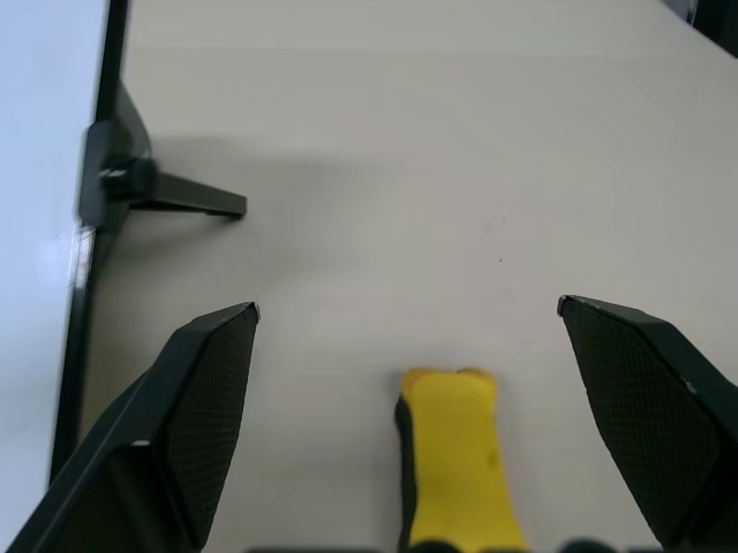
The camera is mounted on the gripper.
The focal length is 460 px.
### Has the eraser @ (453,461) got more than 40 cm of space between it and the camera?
no

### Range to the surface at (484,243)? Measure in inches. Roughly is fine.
9 in

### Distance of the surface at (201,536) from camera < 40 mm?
no

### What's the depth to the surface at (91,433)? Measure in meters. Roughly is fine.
0.06 m

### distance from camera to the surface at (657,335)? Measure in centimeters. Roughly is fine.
7 cm

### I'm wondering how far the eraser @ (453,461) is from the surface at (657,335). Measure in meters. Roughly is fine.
0.10 m

